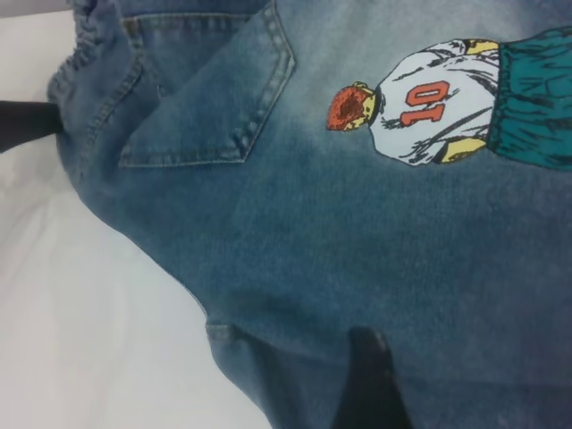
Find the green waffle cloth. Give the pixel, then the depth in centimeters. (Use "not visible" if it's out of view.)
not visible
How far off is the point at (498, 31) from the pants at (357, 250)? Use centimeters. (Use "not visible" if it's out of view.)
7cm
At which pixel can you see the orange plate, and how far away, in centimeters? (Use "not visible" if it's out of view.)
not visible
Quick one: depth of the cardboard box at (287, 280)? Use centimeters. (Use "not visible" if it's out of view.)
not visible
